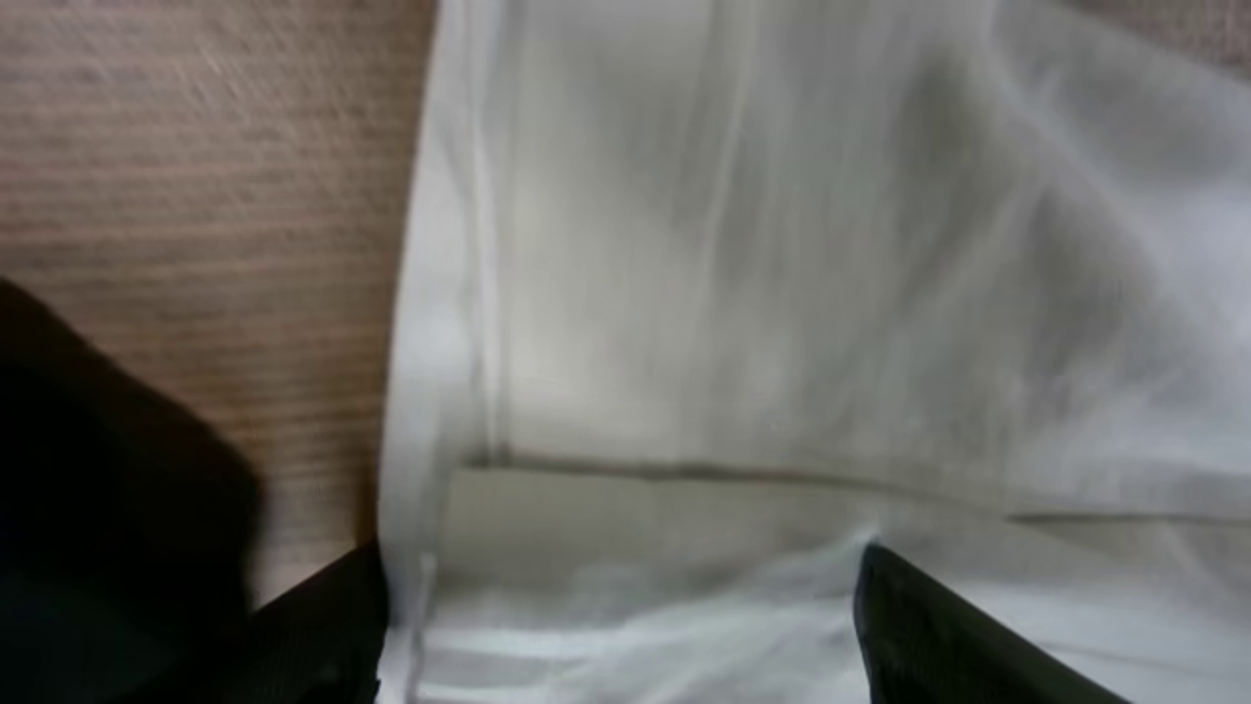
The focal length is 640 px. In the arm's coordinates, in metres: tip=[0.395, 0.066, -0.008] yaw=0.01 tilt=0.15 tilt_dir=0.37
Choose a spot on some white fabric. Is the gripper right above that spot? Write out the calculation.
White fabric: pixel (827, 237)
Where the gripper would land: (623, 579)
Offset right in the image: about 0.027 m
Offset up in the image: about 0.051 m
Image right, in the arm's axes = (cos(yaw), sin(yaw)) = (cos(0.01), sin(0.01)) = (1.000, 0.010)
Image up, in the arm's axes = (-sin(yaw), cos(yaw)) = (-0.010, 1.000)
Move = offset right * image right + offset up * image up = 0.027 * (1.000, 0.010) + 0.051 * (-0.010, 1.000) = (0.026, 0.051) m
Goal = tip + move = (0.395, 0.066) + (0.026, 0.051) = (0.421, 0.117) m
Length of the move = sqrt(0.026^2 + 0.051^2) = 0.057 m
Lined up (within 0.02 m)? 0.057 >= 0.02, so no
